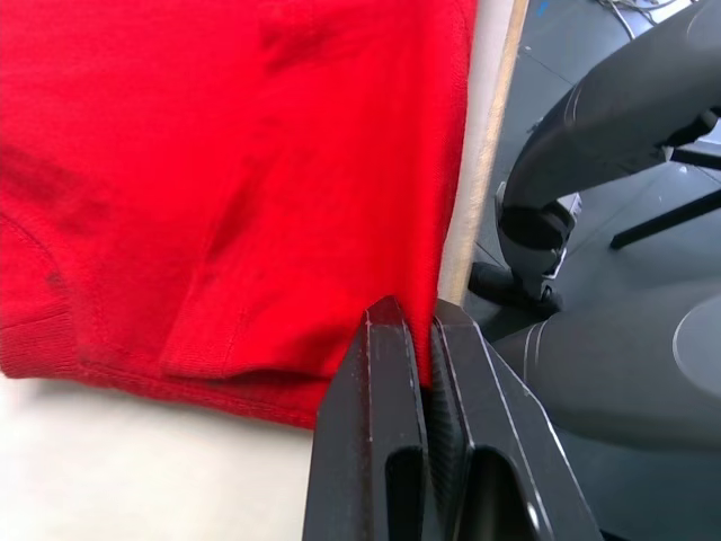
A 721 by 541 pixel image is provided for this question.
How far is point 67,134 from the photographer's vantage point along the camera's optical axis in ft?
0.45

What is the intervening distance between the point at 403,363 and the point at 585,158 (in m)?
0.39

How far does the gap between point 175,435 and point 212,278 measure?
0.04 m

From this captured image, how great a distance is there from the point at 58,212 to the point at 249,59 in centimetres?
7.5

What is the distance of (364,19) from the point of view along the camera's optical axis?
0.461 ft

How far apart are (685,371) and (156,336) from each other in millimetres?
258

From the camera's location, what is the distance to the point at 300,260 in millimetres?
109

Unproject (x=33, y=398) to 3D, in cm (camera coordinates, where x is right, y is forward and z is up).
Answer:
(-8.4, 11.3, -3.3)

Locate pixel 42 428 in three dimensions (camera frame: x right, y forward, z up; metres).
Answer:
(-0.080, 0.110, -0.040)

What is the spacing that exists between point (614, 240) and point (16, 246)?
3.095ft

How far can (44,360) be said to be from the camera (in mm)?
104

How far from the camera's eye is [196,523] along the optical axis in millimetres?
98

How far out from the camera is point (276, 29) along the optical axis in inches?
5.77

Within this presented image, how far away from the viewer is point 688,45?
0.920 ft

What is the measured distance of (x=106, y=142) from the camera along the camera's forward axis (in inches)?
5.33

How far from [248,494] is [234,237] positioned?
2.40 inches

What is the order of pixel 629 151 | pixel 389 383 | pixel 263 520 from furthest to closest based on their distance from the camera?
1. pixel 629 151
2. pixel 263 520
3. pixel 389 383

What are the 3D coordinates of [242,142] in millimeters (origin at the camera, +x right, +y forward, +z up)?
(-35, 131, 37)

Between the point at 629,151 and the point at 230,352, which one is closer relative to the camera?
the point at 230,352

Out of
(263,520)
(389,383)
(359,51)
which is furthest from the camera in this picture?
(359,51)

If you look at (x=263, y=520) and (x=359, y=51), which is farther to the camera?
(x=359, y=51)

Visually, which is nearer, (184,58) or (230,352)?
(230,352)

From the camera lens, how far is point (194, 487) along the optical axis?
0.329ft
